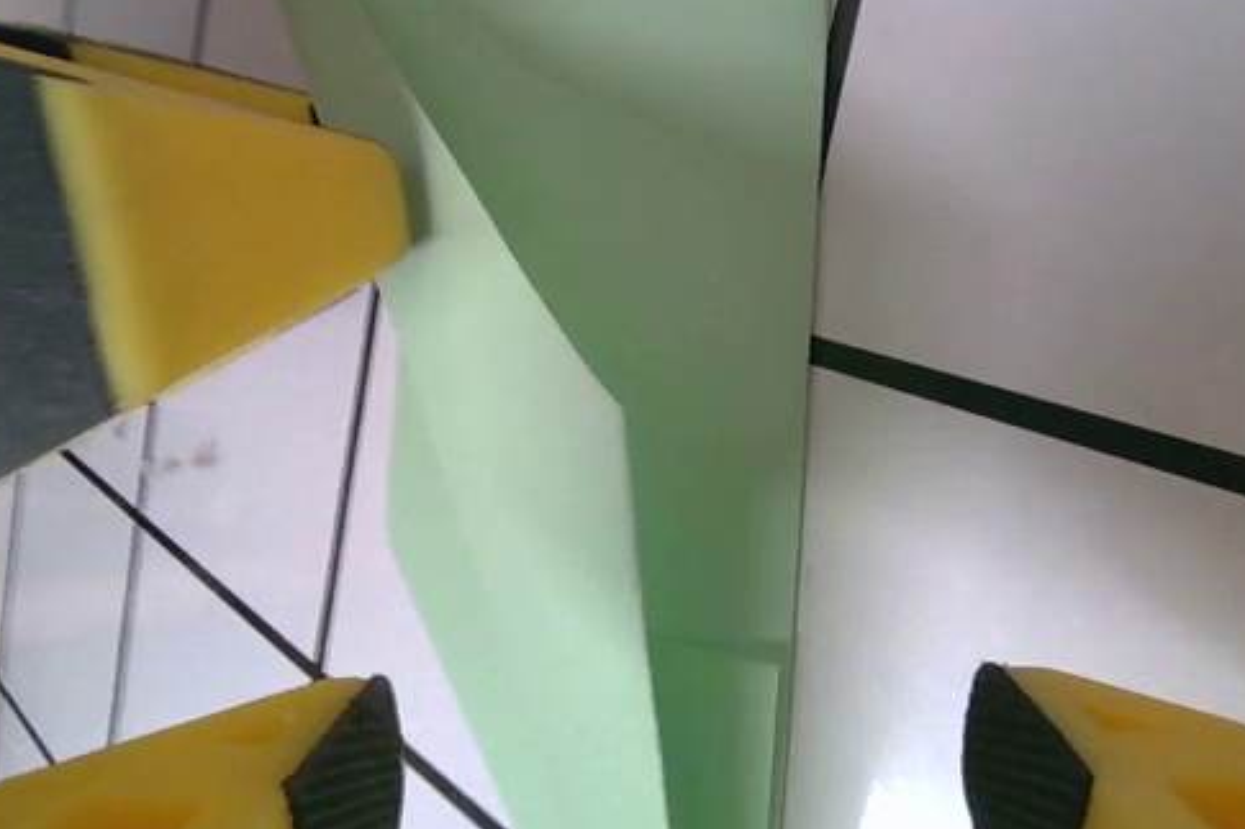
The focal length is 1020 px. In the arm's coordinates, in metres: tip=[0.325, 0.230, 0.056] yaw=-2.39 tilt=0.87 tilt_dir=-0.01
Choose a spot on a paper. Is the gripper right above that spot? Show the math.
Paper: at (591, 98)
Where the gripper would land: (925, 648)
Error right in the picture: about -0.054 m
Error up in the picture: about 0.084 m
Picture right, in the arm's axes = (cos(yaw), sin(yaw)) = (cos(-2.39), sin(-2.39)) = (-0.731, -0.683)
Picture up, in the arm's axes = (-sin(yaw), cos(yaw)) = (0.683, -0.731)
Move = error right * picture right + error up * picture up = -0.054 * (-0.731, -0.683) + 0.084 * (0.683, -0.731) = (0.097, -0.025) m
Goal = tip + move = (0.325, 0.230) + (0.097, -0.025) = (0.422, 0.205) m
Length of the move = sqrt(0.097^2 + (-0.025)^2) = 0.100 m
Lined up (within 0.02 m)? 0.100 >= 0.02, so no
